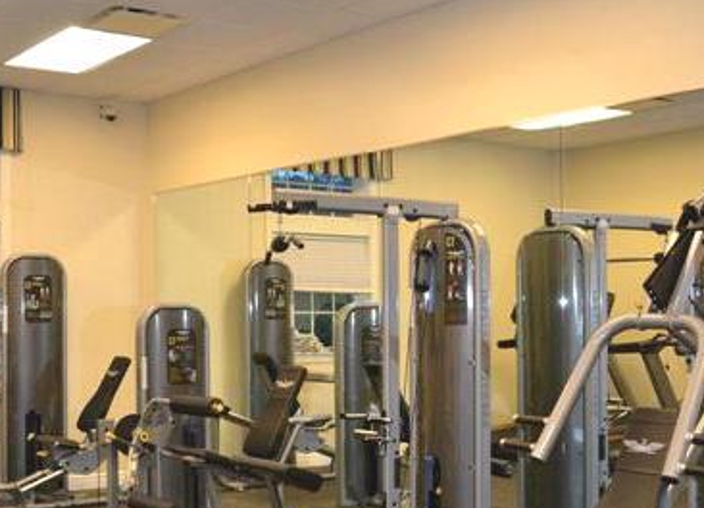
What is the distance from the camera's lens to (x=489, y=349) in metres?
4.81

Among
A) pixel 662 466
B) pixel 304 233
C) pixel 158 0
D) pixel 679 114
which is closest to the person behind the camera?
pixel 662 466

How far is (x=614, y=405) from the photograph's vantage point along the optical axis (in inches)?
212

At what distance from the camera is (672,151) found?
475cm

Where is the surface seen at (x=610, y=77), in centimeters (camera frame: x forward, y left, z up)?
(487, -114, 78)

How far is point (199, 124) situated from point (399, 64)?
7.17 ft

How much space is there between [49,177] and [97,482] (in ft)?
7.35

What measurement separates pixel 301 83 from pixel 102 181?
2.13 metres

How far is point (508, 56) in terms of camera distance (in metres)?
5.34

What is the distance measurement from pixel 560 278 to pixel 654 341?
2.02 ft

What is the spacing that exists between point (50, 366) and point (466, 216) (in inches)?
130

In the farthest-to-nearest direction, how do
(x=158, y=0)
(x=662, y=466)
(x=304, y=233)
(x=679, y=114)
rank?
(x=304, y=233) > (x=158, y=0) > (x=679, y=114) > (x=662, y=466)

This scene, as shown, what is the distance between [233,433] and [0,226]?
2284 mm

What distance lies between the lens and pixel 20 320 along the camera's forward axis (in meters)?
7.12

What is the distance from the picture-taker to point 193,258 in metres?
7.67

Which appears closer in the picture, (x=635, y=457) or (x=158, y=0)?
(x=635, y=457)

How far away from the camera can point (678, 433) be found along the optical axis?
10.3 feet

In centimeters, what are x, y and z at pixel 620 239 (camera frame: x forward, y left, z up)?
(520, -127, 7)

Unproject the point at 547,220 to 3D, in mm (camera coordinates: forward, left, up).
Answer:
(5258, -937, 161)

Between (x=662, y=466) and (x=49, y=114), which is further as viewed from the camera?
(x=49, y=114)

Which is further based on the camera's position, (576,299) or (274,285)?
(274,285)

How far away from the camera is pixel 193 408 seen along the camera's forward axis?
17.1ft

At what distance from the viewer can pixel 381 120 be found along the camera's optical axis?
6.09 metres
